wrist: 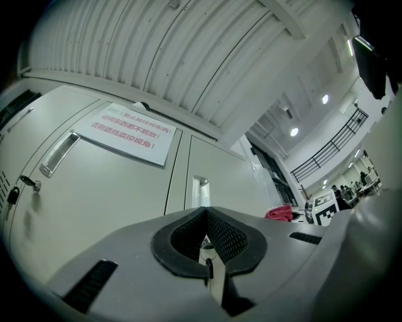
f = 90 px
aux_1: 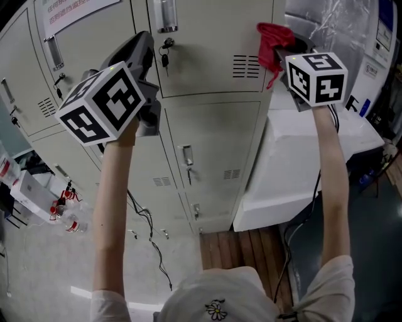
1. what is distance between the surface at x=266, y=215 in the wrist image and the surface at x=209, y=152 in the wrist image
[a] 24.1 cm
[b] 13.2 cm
a
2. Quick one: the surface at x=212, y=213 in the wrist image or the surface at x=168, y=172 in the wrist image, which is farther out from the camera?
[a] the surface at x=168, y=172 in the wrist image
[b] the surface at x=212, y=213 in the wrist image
a
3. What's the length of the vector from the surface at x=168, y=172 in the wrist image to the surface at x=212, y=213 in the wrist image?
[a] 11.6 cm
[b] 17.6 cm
a
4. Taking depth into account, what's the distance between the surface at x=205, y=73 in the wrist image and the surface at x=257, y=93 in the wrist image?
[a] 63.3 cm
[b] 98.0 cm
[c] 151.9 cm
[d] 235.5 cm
a
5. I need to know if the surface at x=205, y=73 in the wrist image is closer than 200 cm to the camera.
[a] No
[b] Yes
b
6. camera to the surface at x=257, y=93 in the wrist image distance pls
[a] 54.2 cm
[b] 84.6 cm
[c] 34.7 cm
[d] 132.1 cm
b
